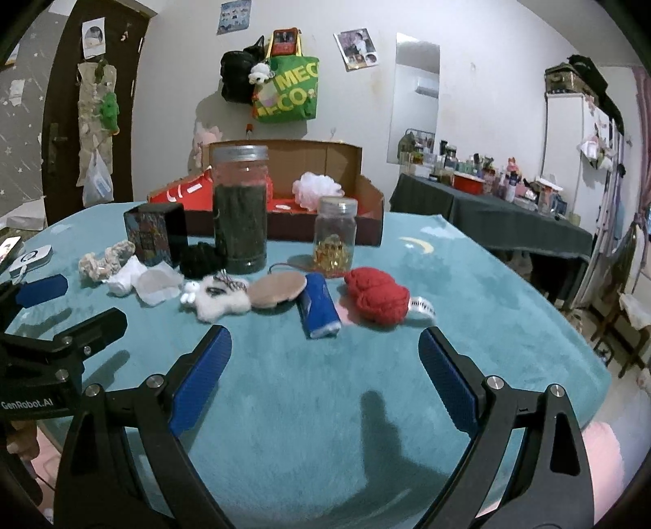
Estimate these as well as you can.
the spot at pixel 413,87 depth: 46 inches
the spot at pixel 311,410 depth: 5 inches
the spot at pixel 204,128 depth: 50 inches
the spot at pixel 357,284 depth: 8 inches
the spot at pixel 476,127 depth: 49 inches
the spot at pixel 425,156 depth: 52 inches
